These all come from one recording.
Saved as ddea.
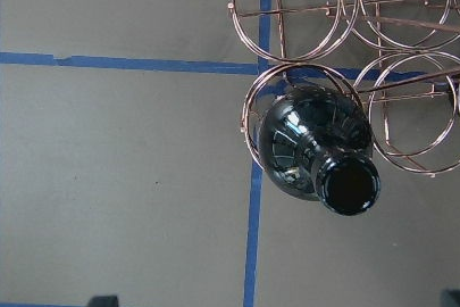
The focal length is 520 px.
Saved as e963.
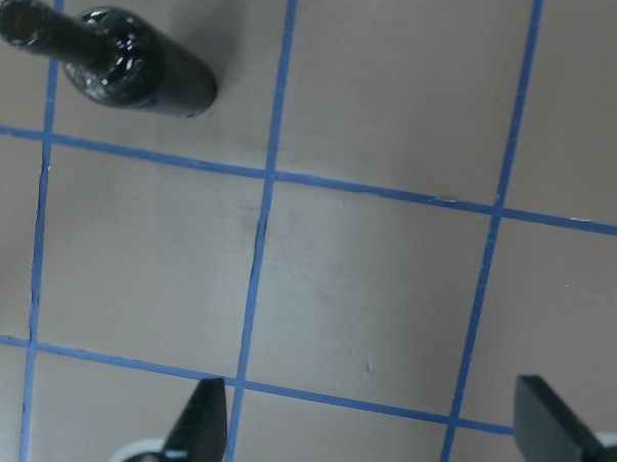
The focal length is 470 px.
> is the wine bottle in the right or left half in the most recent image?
left
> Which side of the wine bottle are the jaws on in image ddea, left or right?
left
